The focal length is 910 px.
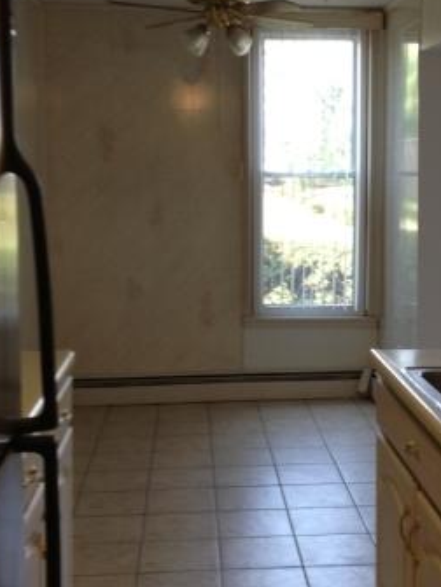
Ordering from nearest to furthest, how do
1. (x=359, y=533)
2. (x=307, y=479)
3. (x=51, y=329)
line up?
(x=51, y=329), (x=359, y=533), (x=307, y=479)

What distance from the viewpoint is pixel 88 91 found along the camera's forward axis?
542 cm

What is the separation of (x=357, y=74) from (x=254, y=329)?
1695mm

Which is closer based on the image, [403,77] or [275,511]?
[275,511]

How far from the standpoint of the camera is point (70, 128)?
5.44 m

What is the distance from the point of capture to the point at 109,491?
166 inches

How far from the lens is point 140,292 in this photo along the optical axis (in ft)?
18.4

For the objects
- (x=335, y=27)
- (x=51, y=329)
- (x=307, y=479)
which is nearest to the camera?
(x=51, y=329)

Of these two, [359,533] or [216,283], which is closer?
[359,533]

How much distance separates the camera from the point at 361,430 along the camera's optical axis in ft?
16.6

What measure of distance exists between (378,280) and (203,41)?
199 cm

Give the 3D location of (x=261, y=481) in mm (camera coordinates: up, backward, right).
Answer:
(-882, -4322, 196)

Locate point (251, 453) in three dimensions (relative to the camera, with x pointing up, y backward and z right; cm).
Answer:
(-82, -474, 16)

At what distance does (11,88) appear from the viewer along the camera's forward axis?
124 cm

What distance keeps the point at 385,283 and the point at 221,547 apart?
2.43 metres

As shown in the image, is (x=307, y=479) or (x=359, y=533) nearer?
(x=359, y=533)

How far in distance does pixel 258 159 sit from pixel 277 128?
23cm

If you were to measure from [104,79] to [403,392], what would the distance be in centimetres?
362

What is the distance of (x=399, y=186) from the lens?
199 inches

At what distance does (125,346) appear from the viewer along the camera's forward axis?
5660mm

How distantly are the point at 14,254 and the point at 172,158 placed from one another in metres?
4.22

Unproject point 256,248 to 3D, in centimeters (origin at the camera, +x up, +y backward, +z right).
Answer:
(27, -557, 22)

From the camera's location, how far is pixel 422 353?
2743mm
